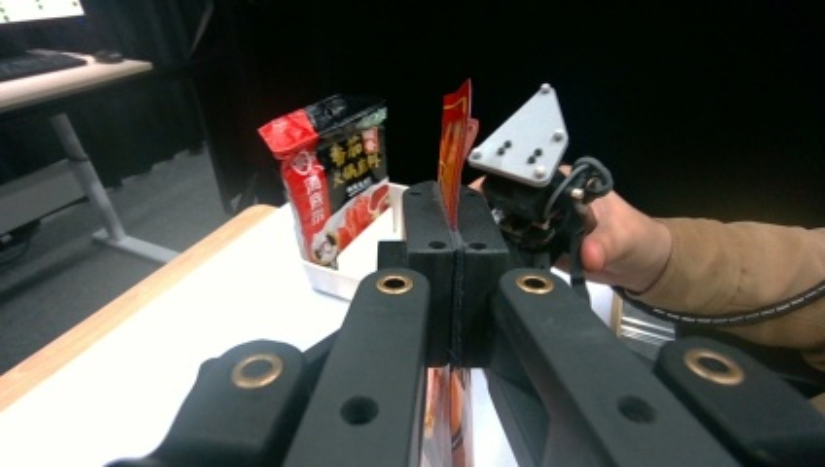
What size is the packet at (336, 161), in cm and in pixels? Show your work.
Real span ≈ 15.7 cm
Edges: (316, 103), (361, 230)
Span in pixels = √((361 − 316)² + (230 − 103)²) = 135 px
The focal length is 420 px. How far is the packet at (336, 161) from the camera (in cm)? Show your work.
Depth = focal length × real span ÷ span in pixels = 420 × 15.7 ÷ 135 = 48.8 cm
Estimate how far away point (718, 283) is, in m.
0.327
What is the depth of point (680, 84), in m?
0.804
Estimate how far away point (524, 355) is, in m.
0.066
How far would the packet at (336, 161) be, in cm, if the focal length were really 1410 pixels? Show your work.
Depth = focal length × real span ÷ span in pixels = 1410 × 15.7 ÷ 135 = 164.0 cm
